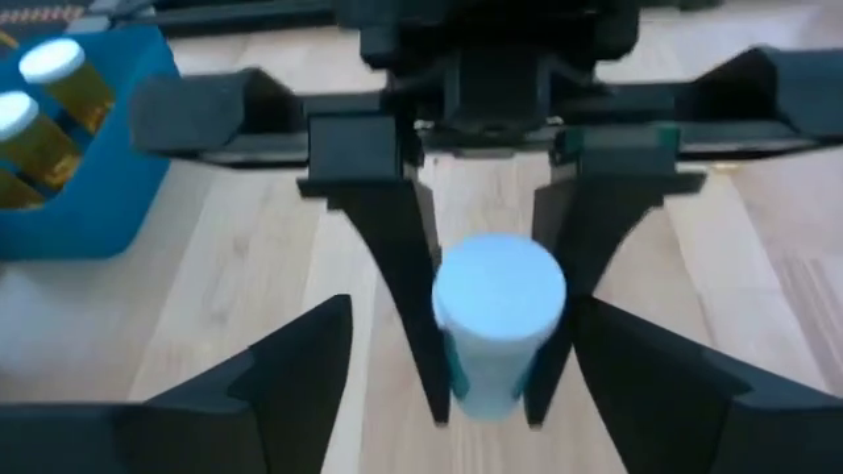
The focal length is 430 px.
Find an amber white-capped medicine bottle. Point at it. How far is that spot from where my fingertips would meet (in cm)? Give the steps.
Where the fingertips would meet: at (464, 316), depth ~ 11.0 cm
Amber white-capped medicine bottle: at (498, 285), depth ~ 8.8 cm
Ahead = object depth - fingertip depth = 8.8 - 11.0 = -2.2 cm
Right of the fingertips ~ 0.5 cm
Down from the fingertips ~ -1.0 cm
Total distance = sqrt(ahead**2 + right**2 + down**2) = sqrt((-2.2)**2 + 0.5**2 + (-1.0)**2) = 2.5 cm
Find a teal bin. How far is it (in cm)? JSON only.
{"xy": [86, 223], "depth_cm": 27.1}
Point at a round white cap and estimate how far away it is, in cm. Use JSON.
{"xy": [50, 61], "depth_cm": 32.6}
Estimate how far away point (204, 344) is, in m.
0.26
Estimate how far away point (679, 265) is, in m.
0.25
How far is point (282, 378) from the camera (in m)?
0.07
